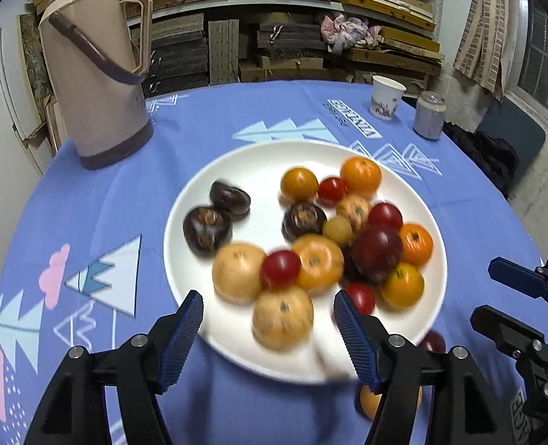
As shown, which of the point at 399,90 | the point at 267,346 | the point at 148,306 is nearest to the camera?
the point at 267,346

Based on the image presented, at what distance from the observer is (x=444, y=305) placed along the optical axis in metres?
0.179

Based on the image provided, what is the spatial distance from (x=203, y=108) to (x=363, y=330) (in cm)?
48.2

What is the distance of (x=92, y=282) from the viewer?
187mm

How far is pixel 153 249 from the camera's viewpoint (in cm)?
21.7

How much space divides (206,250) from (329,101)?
1.457 ft

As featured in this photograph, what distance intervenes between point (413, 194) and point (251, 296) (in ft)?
0.665

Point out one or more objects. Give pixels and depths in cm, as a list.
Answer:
- small tan fruit [337, 231]: 18.6 cm
- paper cup [386, 96]: 38.9 cm
- tall beige thermos [95, 75]: 21.3 cm
- white plate [253, 164]: 26.6 cm
- can [430, 116]: 35.4 cm

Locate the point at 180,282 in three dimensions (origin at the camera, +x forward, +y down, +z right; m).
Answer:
(0.160, 0.044, -0.069)

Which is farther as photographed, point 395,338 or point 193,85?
point 193,85

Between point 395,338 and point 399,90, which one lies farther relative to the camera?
point 399,90

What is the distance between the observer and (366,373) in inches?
2.62

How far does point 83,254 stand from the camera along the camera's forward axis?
0.682 ft

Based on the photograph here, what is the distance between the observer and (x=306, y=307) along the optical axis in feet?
0.489

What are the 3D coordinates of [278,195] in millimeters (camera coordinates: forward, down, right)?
(256, -29, 5)

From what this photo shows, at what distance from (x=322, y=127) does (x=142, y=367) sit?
16.09 inches

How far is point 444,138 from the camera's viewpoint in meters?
0.408

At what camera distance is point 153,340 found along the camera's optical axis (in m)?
0.072
